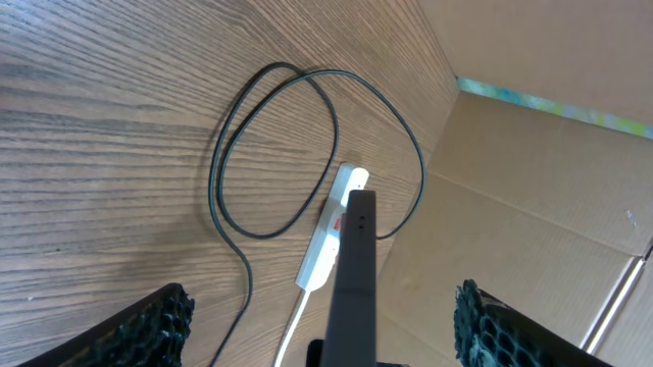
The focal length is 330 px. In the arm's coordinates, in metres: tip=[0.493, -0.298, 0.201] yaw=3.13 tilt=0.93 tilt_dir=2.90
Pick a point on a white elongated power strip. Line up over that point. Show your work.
White elongated power strip: at (352, 176)
Spot straight below the gripper: (52, 113)
Offset right in the picture ≈ 0.290 m
Offset up in the picture ≈ -0.195 m
Picture right, in the arm's axes = (cos(yaw), sin(yaw)) = (cos(3.13), sin(3.13)) = (-1.000, 0.012)
Picture up, in the arm's axes = (-sin(yaw), cos(yaw)) = (-0.012, -1.000)
Move = offset right · picture right + offset up · picture up = 0.290 · (-1.000, 0.012) + (-0.195) · (-0.012, -1.000) = (-0.288, 0.198) m
Target = tip + move = (0.493, -0.298) + (-0.288, 0.198) = (0.205, -0.100) m
Distance to move = √((-0.288)² + 0.198²) = 0.349 m
Lined up before the move (within 0.02 m)? 0.349 ≥ 0.02, so no
